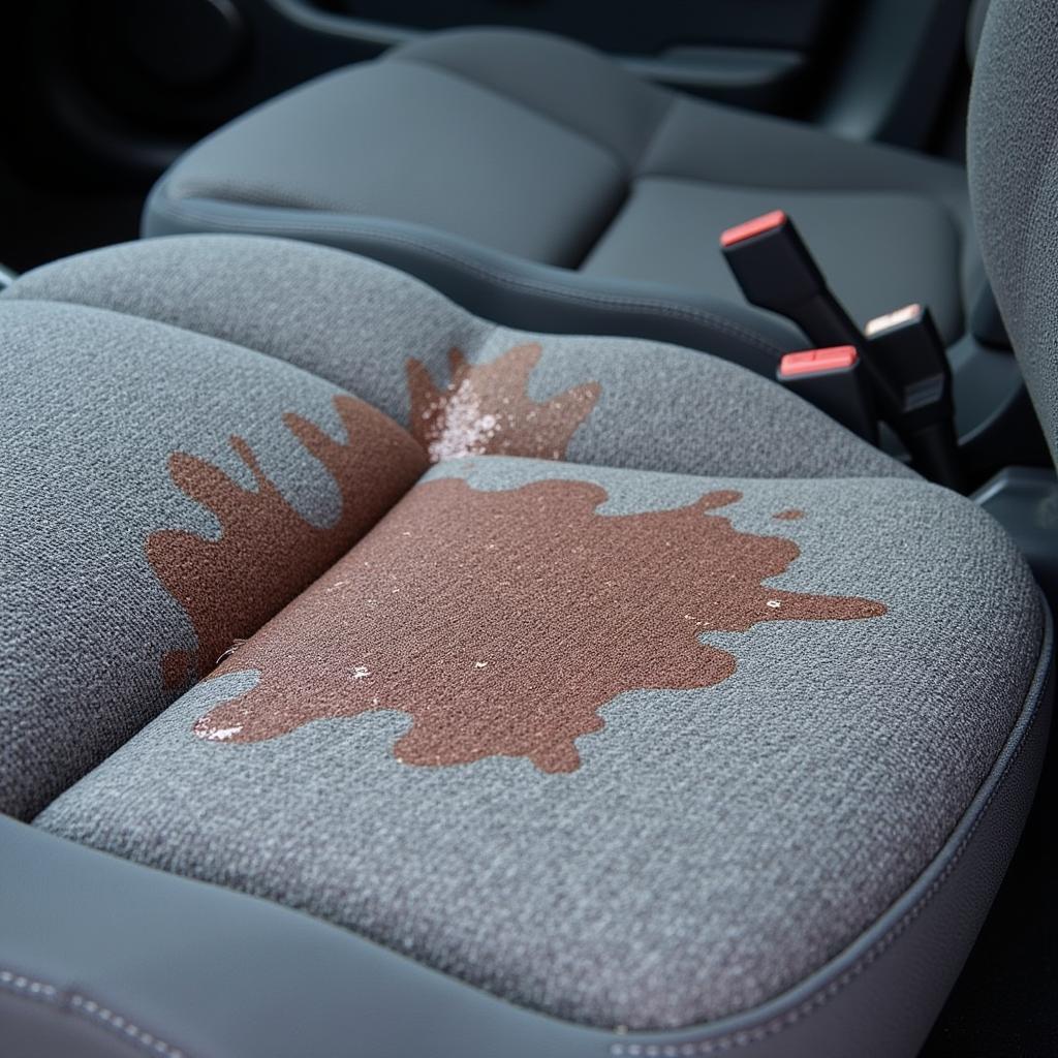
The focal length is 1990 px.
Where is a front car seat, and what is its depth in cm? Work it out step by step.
Location: (574, 194)
Edge pixels: (200, 144), (974, 246)
Span in pixels = √((974 − 200)² + (246 − 144)²) = 781 px
Actual span ≈ 52.0 cm
Depth = focal length × actual span / span in pixels = 1990 × 52.0 / 781 = 132.5 cm
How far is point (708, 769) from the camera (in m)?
0.747
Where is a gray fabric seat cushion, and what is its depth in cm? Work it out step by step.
Location: (644, 782)
Edge pixels: (43, 819), (1028, 678)
Span in pixels = √((1028 − 43)² + (819 − 678)²) = 995 px
Actual span ≈ 38.0 cm
Depth = focal length × actual span / span in pixels = 1990 × 38.0 / 995 = 76.0 cm
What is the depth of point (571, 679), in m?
0.803
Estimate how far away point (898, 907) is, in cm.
71.8
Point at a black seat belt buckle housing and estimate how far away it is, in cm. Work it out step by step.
Location: (916, 390)
Edge pixels: (895, 311), (951, 487)
Span in pixels = √((951 − 895)² + (487 − 311)²) = 185 px
Actual span ≈ 10.1 cm
Depth = focal length × actual span / span in pixels = 1990 × 10.1 / 185 = 108.6 cm
